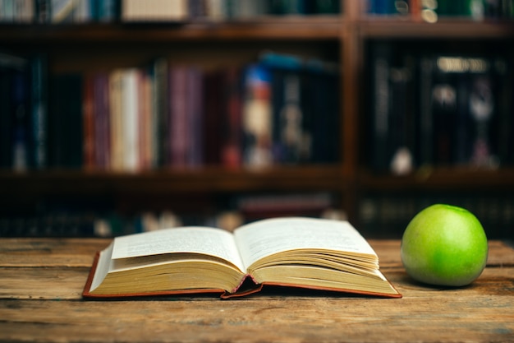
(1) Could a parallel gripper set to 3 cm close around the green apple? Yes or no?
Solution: no
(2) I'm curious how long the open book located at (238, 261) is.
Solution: About 25.3 cm, I think.
